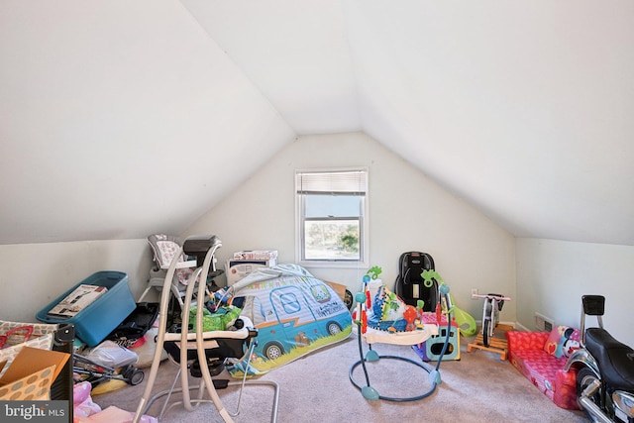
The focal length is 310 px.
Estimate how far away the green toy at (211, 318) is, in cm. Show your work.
Edges: (189, 315), (239, 316)
Physical size ~ 34.6 cm
Size in pixels = sqrt((239 - 189)**2 + (316 - 315)**2) = 50 px
Distance from the camera = focal length * physical size / size in pixels = 310 * 34.6 / 50 = 214.5 cm
